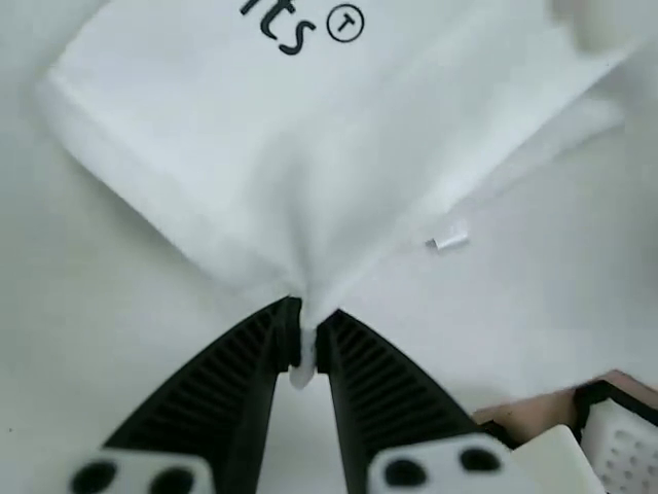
What distance is pixel (617,270) from the camera at? [cm]
19.6
What distance is pixel (95,203) from the camera at? [cm]
20.3
What distance is pixel (341,320) from the camera at? [cm]
12.7
